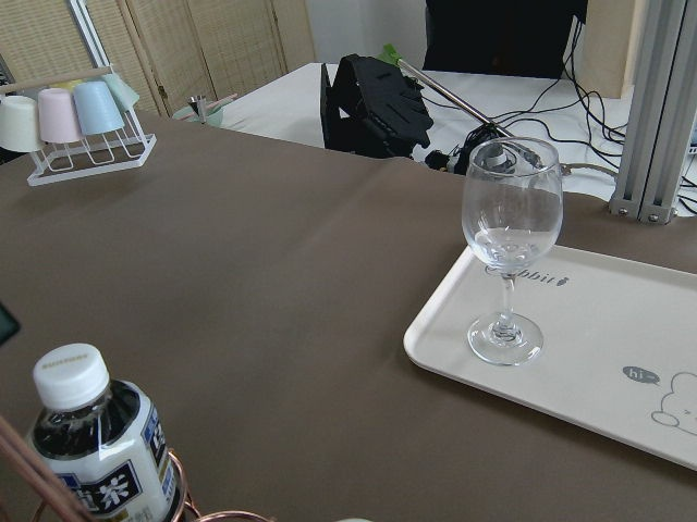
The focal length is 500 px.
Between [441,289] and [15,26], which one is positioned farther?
[15,26]

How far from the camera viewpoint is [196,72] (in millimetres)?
2015

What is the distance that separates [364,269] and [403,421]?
8.70 inches

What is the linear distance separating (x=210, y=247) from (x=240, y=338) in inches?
7.90

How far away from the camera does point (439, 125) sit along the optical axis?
1.17 m

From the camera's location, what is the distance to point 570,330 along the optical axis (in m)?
0.49

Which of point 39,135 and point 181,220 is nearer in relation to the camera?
point 181,220

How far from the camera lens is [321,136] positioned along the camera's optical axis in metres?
1.21

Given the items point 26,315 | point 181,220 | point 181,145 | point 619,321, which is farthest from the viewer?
point 181,145

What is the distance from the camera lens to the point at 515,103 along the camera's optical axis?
1.20 meters

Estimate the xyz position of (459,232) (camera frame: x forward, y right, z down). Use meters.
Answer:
(0.645, 0.140, -0.035)

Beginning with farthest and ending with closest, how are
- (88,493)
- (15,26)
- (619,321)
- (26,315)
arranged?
1. (15,26)
2. (26,315)
3. (619,321)
4. (88,493)

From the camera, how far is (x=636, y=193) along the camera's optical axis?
1.927 ft

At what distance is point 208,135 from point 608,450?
92.0 centimetres

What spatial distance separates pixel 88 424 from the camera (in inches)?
9.27

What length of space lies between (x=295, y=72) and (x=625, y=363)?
1.47 m

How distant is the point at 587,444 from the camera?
39.6 cm

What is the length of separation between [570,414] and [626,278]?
0.20 metres

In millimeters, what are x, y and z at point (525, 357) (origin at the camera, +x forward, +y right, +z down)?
(469, 163, 91)

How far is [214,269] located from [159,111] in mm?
1333

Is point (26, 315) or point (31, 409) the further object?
point (26, 315)

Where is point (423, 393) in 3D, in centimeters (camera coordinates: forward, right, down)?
(45.9, 6.7, 12.2)

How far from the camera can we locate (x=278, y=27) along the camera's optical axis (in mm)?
2315
